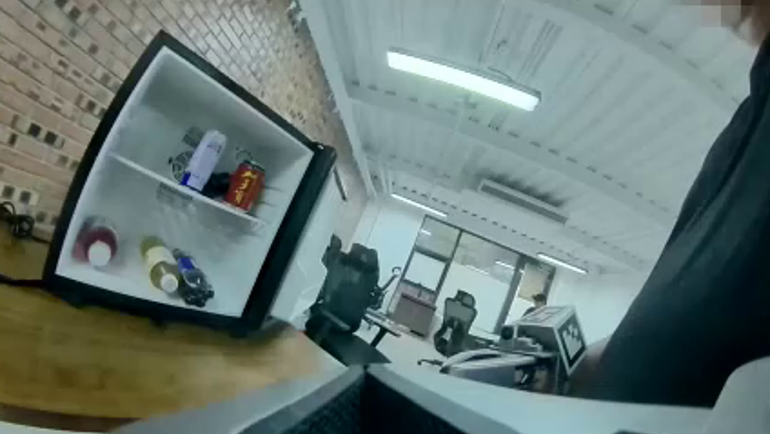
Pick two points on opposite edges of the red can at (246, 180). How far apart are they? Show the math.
True size: about 11.4 cm
Edge pixels: (234, 205), (255, 163)
Size in pixels = sqrt((255 - 234)^2 + (205 - 163)^2) = 47 px
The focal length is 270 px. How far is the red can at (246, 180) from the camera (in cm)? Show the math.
Depth = focal length * true size / size in pixels = 270 * 11.4 / 47 = 65.5 cm
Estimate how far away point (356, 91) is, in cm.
337.8
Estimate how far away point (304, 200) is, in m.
0.65
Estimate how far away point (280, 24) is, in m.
1.70
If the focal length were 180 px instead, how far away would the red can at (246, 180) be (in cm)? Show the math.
Depth = focal length * true size / size in pixels = 180 * 11.4 / 47 = 43.7 cm
